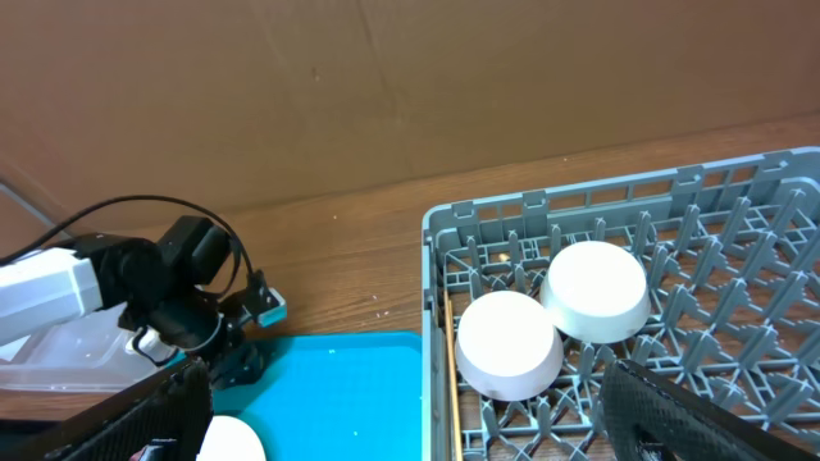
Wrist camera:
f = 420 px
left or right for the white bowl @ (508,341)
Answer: The answer is right.
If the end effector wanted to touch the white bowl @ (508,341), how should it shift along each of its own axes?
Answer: The gripper should go 10.2 cm right, 20.9 cm down and 26.7 cm forward.
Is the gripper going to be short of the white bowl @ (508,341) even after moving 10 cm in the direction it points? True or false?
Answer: True.
